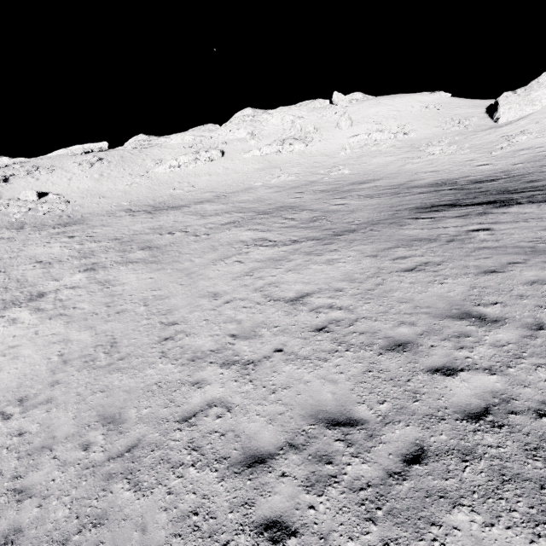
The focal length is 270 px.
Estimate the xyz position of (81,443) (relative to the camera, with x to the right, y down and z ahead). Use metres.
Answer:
(-4.80, 4.27, 6.84)

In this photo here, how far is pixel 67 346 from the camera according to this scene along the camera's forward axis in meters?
11.4

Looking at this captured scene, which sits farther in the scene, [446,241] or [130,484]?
[446,241]

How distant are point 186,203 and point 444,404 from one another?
117ft

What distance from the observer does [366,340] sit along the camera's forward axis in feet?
23.2

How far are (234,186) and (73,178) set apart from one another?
1060 inches

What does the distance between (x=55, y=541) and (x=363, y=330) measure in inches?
300

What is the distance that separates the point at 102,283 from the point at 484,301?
18.2 metres

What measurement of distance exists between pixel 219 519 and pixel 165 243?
18933 millimetres

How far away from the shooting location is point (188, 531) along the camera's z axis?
4.39 m

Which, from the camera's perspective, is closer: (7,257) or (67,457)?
(67,457)

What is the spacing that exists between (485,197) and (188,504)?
20.0 m

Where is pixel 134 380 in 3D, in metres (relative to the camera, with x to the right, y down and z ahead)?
(-4.31, 3.33, 8.49)

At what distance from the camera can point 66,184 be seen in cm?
4266

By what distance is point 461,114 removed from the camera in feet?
150

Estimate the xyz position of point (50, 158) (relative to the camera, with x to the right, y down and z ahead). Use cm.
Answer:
(-4167, -2151, 5119)

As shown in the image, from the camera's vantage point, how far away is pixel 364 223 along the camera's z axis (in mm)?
16000

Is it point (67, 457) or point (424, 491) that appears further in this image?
point (67, 457)

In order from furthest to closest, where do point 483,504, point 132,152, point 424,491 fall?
1. point 132,152
2. point 424,491
3. point 483,504

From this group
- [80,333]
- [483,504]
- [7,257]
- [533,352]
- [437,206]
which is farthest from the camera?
[7,257]

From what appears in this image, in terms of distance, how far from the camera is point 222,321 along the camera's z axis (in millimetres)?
10086

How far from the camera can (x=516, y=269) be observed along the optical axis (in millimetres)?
7953

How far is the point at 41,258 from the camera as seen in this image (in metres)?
21.7
